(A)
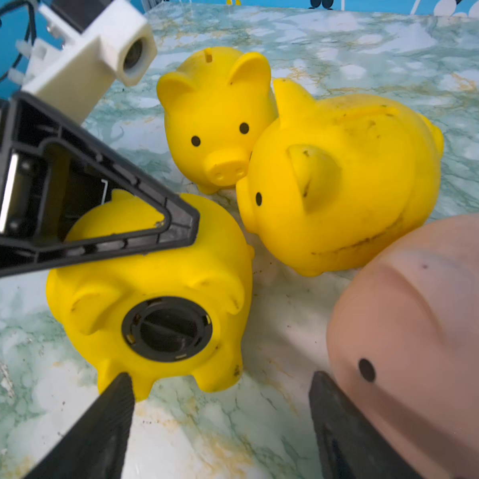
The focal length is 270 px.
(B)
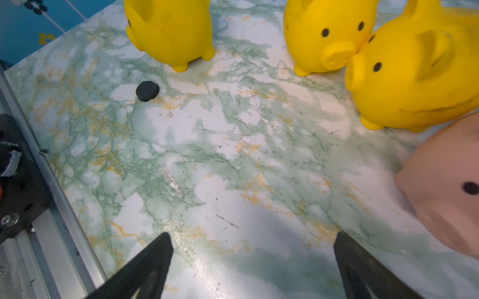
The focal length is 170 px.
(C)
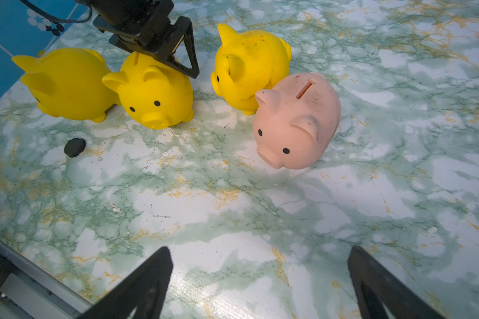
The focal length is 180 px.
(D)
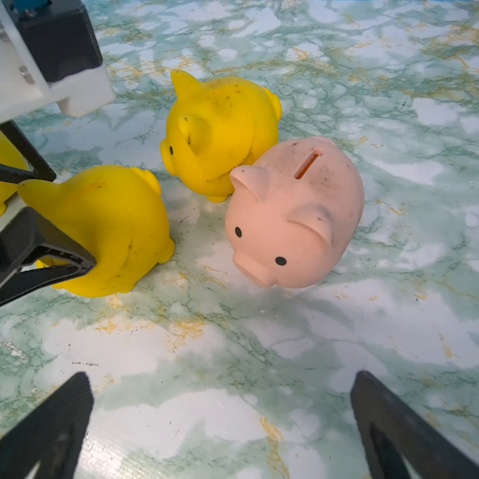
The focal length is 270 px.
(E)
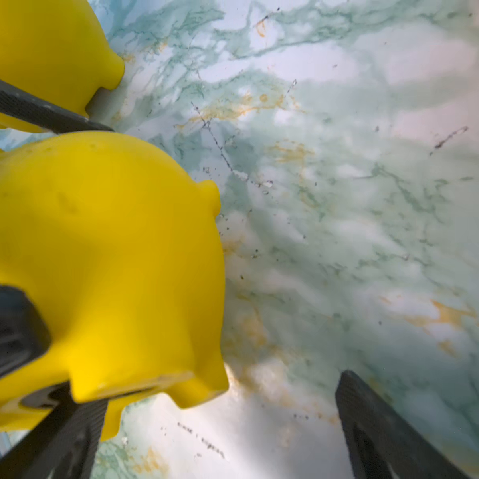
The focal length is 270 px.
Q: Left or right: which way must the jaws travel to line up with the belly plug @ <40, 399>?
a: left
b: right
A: a: left
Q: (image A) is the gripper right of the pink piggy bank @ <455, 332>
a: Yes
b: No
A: b: No
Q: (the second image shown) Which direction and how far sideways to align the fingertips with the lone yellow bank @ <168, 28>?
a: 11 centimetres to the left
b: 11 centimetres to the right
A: a: 11 centimetres to the left
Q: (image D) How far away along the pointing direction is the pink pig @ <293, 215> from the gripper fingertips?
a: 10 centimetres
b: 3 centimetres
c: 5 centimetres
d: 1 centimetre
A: a: 10 centimetres
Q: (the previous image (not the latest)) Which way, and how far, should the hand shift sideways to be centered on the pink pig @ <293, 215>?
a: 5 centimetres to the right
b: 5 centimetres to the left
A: a: 5 centimetres to the right
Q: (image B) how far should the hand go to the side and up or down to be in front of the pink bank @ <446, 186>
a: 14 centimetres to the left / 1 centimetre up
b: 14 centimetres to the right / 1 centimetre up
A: b: 14 centimetres to the right / 1 centimetre up
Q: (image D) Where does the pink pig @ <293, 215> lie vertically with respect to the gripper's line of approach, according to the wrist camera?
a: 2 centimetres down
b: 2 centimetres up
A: b: 2 centimetres up
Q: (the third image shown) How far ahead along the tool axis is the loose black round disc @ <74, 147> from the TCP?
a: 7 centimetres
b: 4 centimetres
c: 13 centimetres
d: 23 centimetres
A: d: 23 centimetres
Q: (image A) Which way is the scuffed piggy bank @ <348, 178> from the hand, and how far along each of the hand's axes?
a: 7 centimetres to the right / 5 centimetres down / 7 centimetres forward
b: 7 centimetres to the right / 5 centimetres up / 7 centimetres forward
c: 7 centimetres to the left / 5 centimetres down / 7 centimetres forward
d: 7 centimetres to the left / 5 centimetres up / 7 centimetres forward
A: b: 7 centimetres to the right / 5 centimetres up / 7 centimetres forward
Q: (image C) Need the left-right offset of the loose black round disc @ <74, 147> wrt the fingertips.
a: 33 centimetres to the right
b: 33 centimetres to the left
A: b: 33 centimetres to the left
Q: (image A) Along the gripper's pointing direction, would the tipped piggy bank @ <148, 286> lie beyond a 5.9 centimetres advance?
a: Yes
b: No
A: b: No
